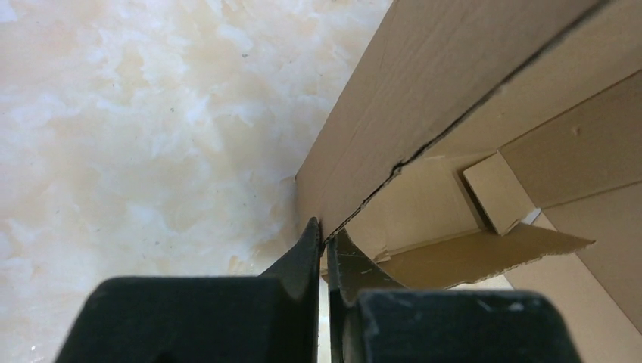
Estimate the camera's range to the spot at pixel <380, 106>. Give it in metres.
0.100 metres
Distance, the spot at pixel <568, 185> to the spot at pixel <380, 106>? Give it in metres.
0.198 metres
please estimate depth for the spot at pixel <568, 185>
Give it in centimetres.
22.5 centimetres
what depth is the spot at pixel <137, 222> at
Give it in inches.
6.9 inches
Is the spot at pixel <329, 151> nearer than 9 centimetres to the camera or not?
nope
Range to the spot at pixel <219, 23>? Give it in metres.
0.227 metres
